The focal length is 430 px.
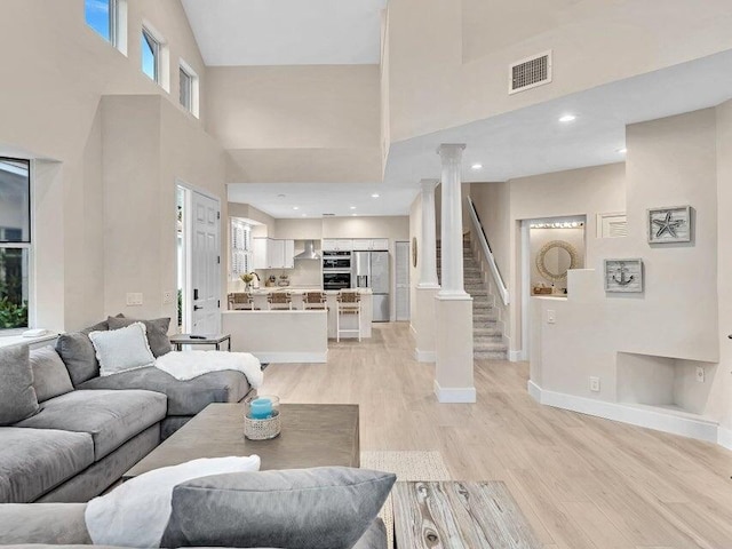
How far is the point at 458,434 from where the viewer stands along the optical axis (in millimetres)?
3699

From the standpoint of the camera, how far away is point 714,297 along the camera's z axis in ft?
11.6

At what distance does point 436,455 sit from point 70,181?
158 inches

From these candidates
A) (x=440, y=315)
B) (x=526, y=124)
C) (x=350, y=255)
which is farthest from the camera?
(x=350, y=255)

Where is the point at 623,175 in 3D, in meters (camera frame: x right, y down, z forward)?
(3.29, -1.26, 5.50)

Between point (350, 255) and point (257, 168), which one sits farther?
point (350, 255)

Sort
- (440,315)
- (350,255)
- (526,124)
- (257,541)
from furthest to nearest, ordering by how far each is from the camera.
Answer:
(350,255) → (440,315) → (526,124) → (257,541)

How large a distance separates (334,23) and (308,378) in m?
5.23

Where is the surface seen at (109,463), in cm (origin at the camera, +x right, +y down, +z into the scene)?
(-158, 116, 265)

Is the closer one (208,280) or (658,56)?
(658,56)

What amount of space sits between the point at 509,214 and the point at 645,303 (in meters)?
2.93

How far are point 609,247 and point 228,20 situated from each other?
6.14 meters

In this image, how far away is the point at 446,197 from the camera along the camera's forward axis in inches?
185

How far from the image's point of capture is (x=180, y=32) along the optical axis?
6262 mm

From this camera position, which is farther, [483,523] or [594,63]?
[594,63]

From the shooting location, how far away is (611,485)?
2.81 meters

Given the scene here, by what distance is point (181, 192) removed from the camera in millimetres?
5457

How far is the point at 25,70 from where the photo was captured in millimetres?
3486

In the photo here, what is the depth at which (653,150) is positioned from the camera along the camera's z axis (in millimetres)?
3809

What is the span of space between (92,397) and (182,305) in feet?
8.48

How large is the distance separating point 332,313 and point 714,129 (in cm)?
644

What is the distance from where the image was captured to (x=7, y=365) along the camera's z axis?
8.59ft

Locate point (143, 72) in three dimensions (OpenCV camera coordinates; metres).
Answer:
(-2.75, -2.49, 5.32)
